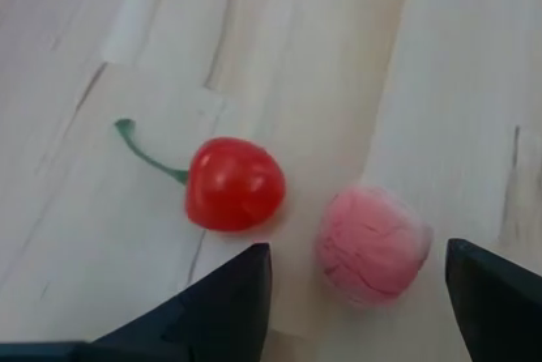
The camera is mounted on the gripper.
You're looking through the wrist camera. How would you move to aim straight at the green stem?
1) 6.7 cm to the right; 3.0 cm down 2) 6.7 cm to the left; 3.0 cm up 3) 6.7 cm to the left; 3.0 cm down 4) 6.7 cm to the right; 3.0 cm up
2) 6.7 cm to the left; 3.0 cm up

